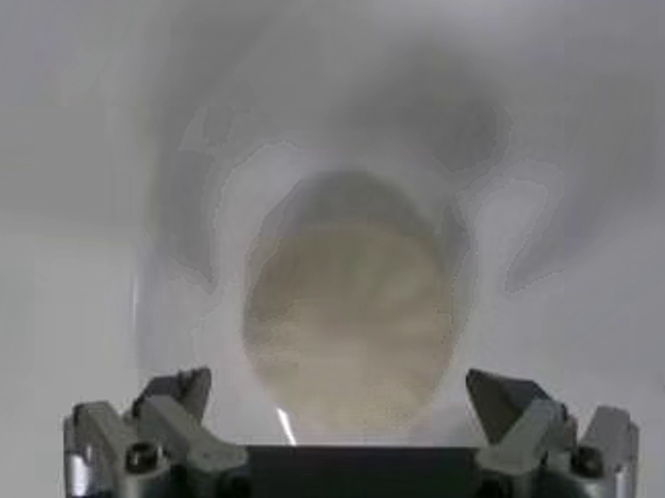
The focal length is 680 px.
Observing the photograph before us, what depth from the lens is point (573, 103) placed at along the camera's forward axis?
10.48 inches

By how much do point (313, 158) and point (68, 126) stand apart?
0.334 feet

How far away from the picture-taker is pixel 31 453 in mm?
283

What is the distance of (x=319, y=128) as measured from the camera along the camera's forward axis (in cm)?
26.2

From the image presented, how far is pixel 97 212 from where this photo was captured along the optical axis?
27.6cm

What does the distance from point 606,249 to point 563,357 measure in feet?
0.153

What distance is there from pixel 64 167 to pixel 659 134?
238mm

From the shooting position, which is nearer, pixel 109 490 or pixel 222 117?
pixel 109 490

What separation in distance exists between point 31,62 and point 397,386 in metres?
0.194

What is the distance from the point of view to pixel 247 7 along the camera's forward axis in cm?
27.0

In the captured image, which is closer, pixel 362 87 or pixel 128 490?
pixel 128 490

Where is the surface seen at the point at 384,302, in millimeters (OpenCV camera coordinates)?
(18, 19, 244)

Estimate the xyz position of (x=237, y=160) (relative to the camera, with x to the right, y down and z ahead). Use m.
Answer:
(-0.037, -0.034, 0.258)

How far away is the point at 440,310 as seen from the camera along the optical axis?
24.9 cm

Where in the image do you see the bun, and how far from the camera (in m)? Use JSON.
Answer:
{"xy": [349, 316], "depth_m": 0.242}

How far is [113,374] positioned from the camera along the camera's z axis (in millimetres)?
280

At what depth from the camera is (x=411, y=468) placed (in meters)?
0.158
